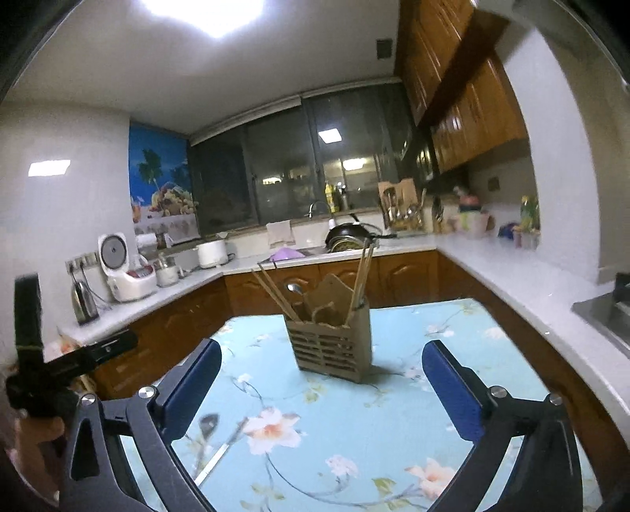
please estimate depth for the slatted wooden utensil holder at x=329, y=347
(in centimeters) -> 38.3 centimeters.
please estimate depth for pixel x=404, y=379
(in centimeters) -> 34.7 centimeters.
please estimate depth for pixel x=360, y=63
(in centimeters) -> 131.5 centimeters.
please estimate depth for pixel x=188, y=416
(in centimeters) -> 6.6 centimeters.
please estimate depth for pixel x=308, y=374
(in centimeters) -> 41.5 centimeters.
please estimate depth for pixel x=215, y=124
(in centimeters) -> 189.7 centimeters.
